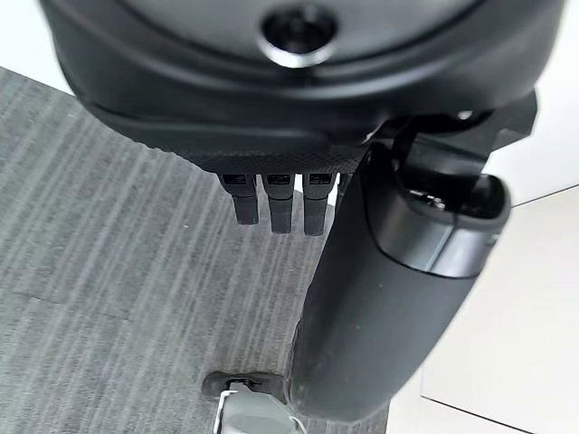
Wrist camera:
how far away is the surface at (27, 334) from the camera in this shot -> Roughly 0.472 metres.
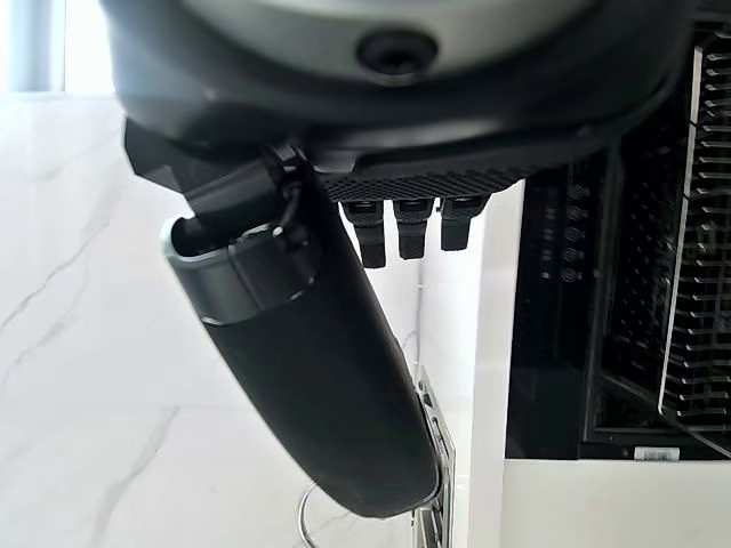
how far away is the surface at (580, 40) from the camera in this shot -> Roughly 0.044 metres.
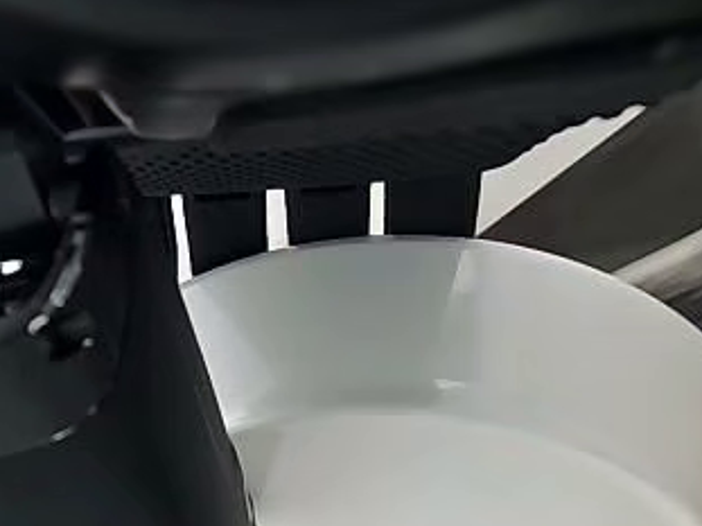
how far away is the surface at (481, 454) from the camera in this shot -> Roughly 0.098 metres.
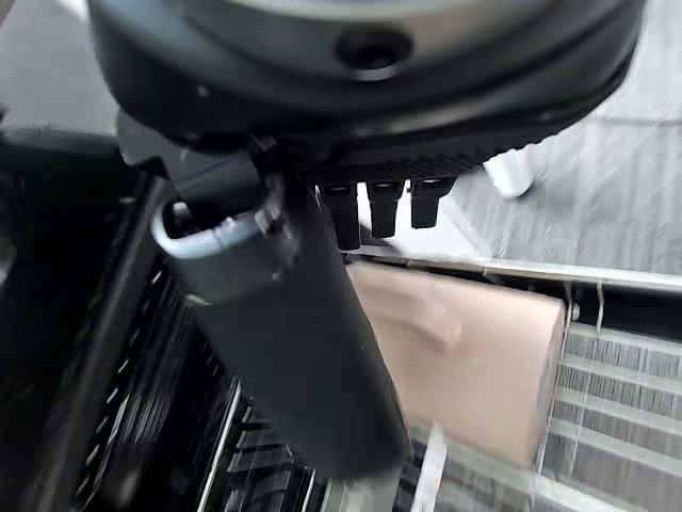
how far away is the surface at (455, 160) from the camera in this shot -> Roughly 0.072 metres.
